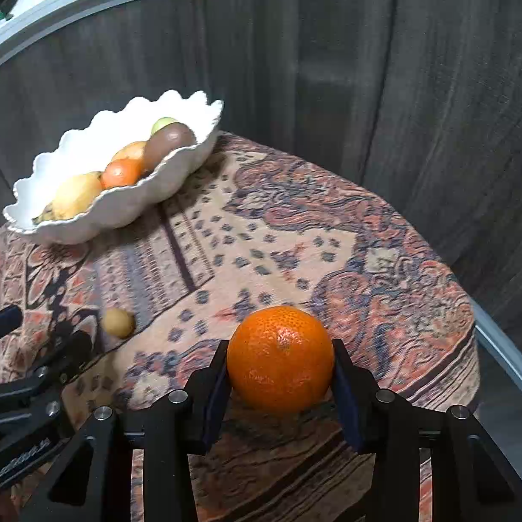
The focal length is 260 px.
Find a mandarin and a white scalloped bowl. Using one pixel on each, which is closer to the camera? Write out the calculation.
Mandarin: at (280, 354), depth ~ 8.9 cm
White scalloped bowl: at (84, 150), depth ~ 27.2 cm
Compare the depths: 8.9 < 27.2
Closer: mandarin
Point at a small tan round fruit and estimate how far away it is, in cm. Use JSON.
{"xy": [117, 321], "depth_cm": 15.4}
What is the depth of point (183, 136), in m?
0.221
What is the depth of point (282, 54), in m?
0.238
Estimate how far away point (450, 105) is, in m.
0.146
